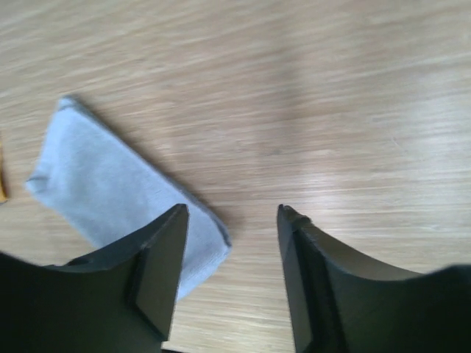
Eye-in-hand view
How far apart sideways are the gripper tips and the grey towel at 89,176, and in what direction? 15.7 centimeters left to line up with the grey towel at 89,176.
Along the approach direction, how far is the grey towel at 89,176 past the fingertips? About 11.5 centimeters.
